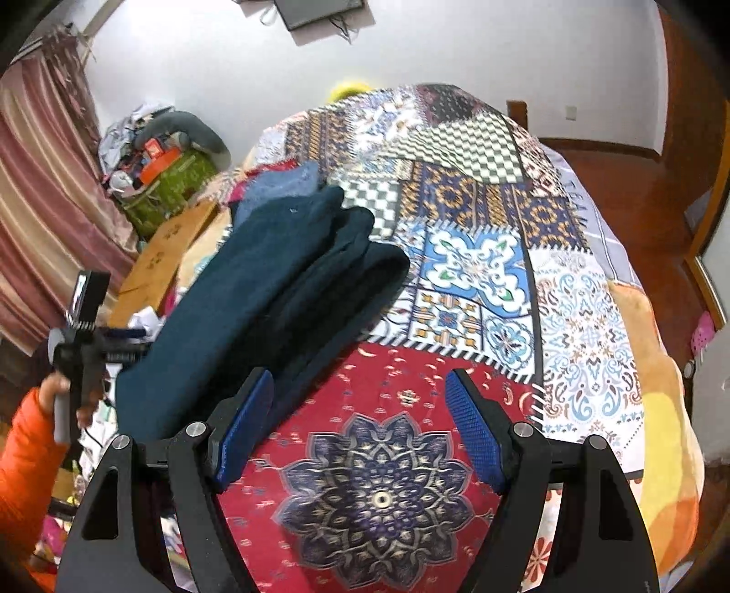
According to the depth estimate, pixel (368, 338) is two hundred thirty-five millimetres from the camera.
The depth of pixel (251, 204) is five hundred forty-seven millimetres.
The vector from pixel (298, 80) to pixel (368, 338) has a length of one thousand five hundred forty millimetres.
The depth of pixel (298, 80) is one thousand one hundred thirty-one millimetres.
